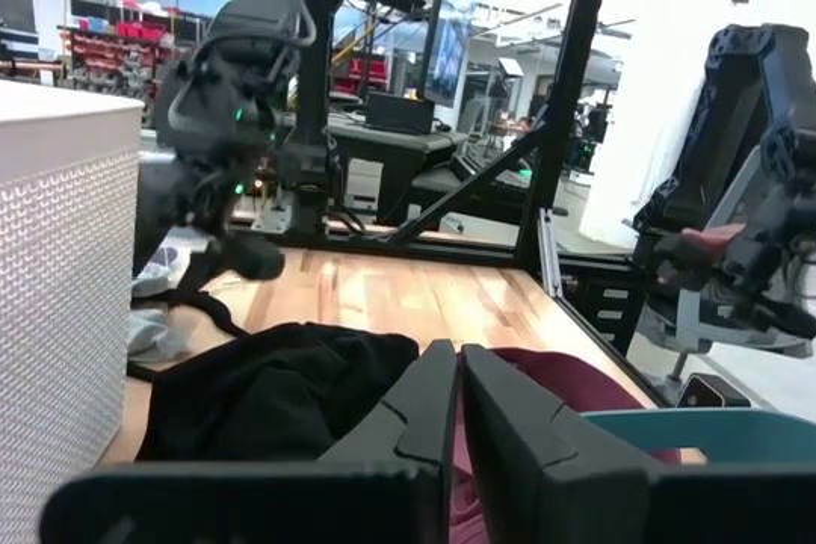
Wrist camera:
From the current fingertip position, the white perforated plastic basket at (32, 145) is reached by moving 6 inches to the left, 2 inches up and 4 inches forward.
